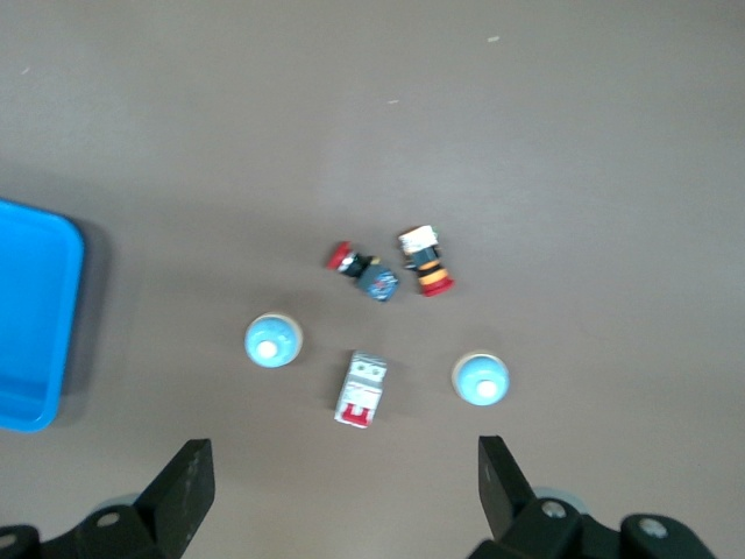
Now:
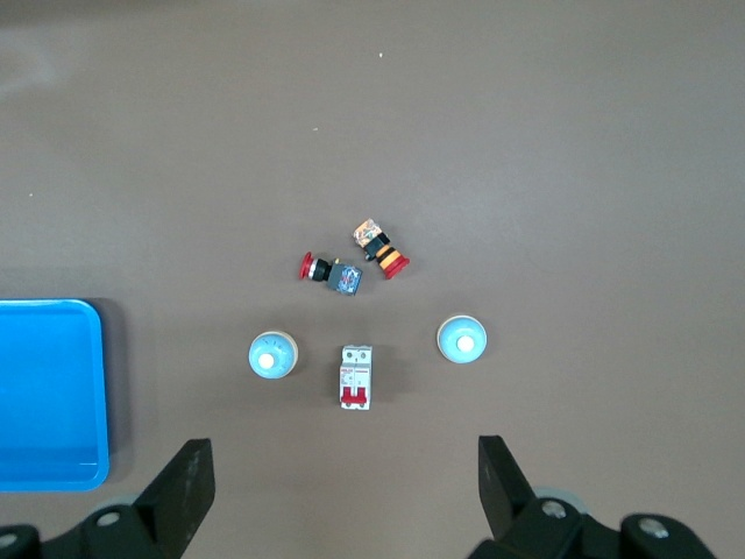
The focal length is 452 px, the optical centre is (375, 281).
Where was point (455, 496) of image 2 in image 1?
[422, 529]
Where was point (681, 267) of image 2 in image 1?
[724, 367]
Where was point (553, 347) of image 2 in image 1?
[569, 411]
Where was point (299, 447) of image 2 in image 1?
[274, 442]
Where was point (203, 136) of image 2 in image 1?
[259, 67]
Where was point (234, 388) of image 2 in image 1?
[219, 362]
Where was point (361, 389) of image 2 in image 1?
[365, 410]
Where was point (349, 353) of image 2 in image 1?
[361, 366]
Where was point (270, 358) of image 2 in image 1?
[272, 347]
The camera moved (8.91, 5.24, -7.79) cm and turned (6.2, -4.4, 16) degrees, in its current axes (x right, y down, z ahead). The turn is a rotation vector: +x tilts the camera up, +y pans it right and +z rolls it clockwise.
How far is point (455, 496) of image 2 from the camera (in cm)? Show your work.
In image 1: (422, 529)
Lens distortion: small
With the camera's turn undone = (422, 529) rotated by (-6.2, 4.4, -16) degrees = (541, 571)
Shift in x = 541 - 455 = 86 px
Pixels from centre = 541 - 375 = 166 px
Depth = (focal length · move right - pixels from centre · move ahead) / shift = (452 · 8.91 - 166 · (-7.79)) / 86 = (4027.32 - (-1293.14)) / 86 = 5320.46 / 86 = 61.9 cm
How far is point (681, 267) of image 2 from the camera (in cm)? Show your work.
In image 1: (724, 367)
Lens distortion: small
With the camera's turn undone = (724, 367) rotated by (-6.2, 4.4, -16) degrees = (807, 312)
Shift in x = 807 - 681 = 126 px
Pixels from centre = 807 - 375 = 432 px
Depth = (focal length · move right - pixels from centre · move ahead) / shift = (452 · 8.91 - 432 · (-7.79)) / 126 = (4027.32 - (-3365.28)) / 126 = 7392.6 / 126 = 58.7 cm
